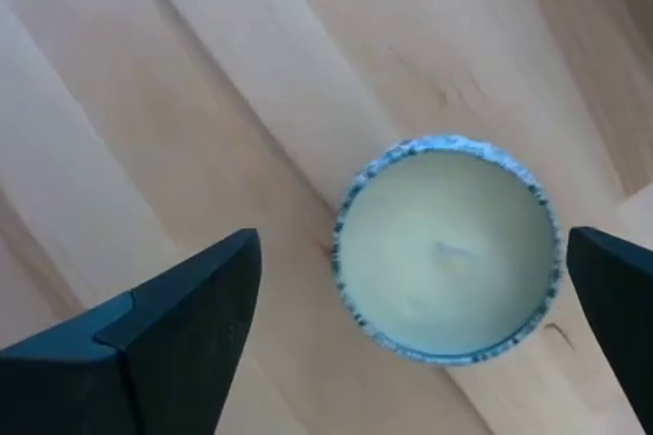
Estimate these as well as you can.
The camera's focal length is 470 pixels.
I need to move sideways to line up with the small pale candle near (445, 247), and the move is 0.3 inches to the right.
